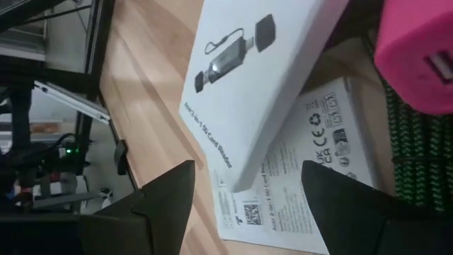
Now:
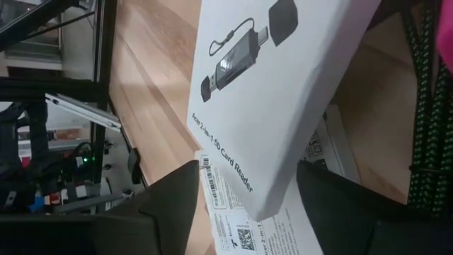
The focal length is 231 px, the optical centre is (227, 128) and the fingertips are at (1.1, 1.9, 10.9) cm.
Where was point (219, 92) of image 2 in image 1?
[210, 85]
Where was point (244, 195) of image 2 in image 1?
[226, 172]
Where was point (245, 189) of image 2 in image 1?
[225, 166]
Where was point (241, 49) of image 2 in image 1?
[232, 52]
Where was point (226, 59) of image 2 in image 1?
[218, 59]
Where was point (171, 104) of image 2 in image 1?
[164, 99]
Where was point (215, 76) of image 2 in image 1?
[208, 72]
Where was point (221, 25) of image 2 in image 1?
[217, 30]
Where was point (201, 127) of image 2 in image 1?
[192, 114]
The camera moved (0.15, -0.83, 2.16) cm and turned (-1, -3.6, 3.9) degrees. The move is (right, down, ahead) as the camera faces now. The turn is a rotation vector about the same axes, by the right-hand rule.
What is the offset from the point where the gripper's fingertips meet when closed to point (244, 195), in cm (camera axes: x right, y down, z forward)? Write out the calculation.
Match in image 1: (226, 172)
Lens distortion: small
With the camera's turn undone = (226, 172) rotated by (1, 3.6, -3.9) degrees = (243, 167)
Shift in y = 167 − 195 = -28 px
Pixels from centre = 167 − 128 = 39 px
Depth = (focal length × move down − pixels from centre × move ahead) / shift = (231 × (-0.83) − 39 × 2.16) / (-28) = (-191.73 − 84.24) / (-28) = -275.97 / (-28) = 9.9 cm
Right of the camera = (x − centre x) × depth / focal length = (244 − 227) × 9.9 / 231 = 0.7 cm
Down from the camera = (y − centre y) × depth / focal length = (195 − 128) × 9.9 / 231 = 2.9 cm
Offset = (right, down, depth) − fingertips = (0.7, 2.9, 9.9) − (1.1, 1.9, 10.9) = (-0.4, 1.0, -1.0) cm
Would closing now pinch that exact spot? yes
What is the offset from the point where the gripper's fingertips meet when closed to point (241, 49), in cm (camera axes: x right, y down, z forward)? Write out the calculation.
Match in image 1: (232, 52)
Lens distortion: small
With the camera's turn undone = (232, 52) rotated by (1, 3.6, -3.9) degrees = (241, 47)
Shift in y = 47 − 49 = -2 px, too small to triangulate
Depth ≈ 9.2 cm
Right of the camera = (x − centre x) × depth / focal length = (241 − 227) × 9.2 / 231 = 0.6 cm
Down from the camera = (y − centre y) × depth / focal length = (49 − 128) × 9.2 / 231 = -3.1 cm
Offset = (right, down, depth) − fingertips = (0.6, -3.1, 9.2) − (1.1, 1.9, 10.9) = (-0.5, -5.0, -1.7) cm
Would closing now pinch that exact spot? no
